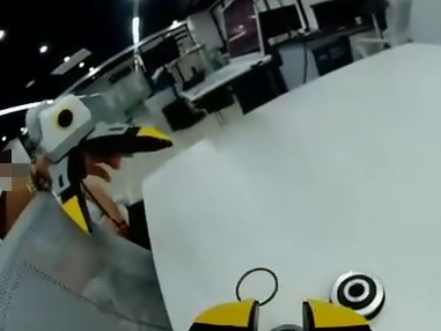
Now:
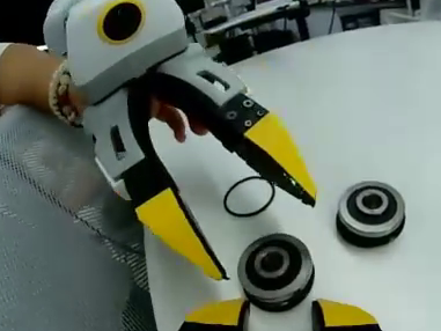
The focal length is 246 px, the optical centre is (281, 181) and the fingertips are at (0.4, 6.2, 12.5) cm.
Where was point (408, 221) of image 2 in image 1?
[388, 293]
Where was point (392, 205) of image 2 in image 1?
[373, 291]
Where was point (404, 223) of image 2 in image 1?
[384, 300]
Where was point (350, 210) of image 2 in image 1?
[339, 298]
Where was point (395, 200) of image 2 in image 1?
[375, 286]
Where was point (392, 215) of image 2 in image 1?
[372, 300]
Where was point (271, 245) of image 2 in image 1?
out of view
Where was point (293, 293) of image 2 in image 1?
out of view
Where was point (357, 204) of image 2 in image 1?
[344, 294]
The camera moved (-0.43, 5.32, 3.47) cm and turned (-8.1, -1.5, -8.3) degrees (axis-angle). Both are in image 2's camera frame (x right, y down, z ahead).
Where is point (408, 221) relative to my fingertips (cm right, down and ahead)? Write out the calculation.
Match in image 1: (388, 293)
Lens distortion: too large to triangulate
Depth by eye ≈ 14.5 cm
Right of the camera ≈ 8.3 cm
Down from the camera ≈ 2.7 cm
Offset = (right, down, depth) - fingertips = (8.3, 2.7, 14.5) - (0.4, 6.2, 12.5) = (7.9, -3.5, 2.0) cm
Between the fingers? no
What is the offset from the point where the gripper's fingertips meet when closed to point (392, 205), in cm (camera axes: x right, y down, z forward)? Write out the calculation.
Match in image 1: (373, 291)
Lens distortion: too large to triangulate
Depth by eye ≈ 13.5 cm
Right of the camera ≈ 6.6 cm
Down from the camera ≈ 1.5 cm
Offset = (right, down, depth) - fingertips = (6.6, 1.5, 13.5) - (0.4, 6.2, 12.5) = (6.2, -4.7, 1.0) cm
Between the fingers? no
